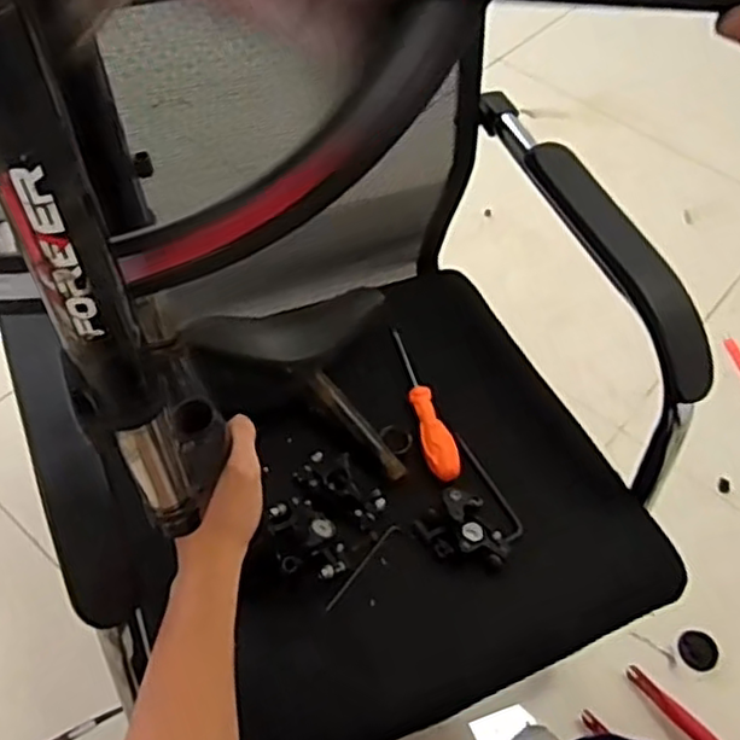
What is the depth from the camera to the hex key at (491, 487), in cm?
75.8
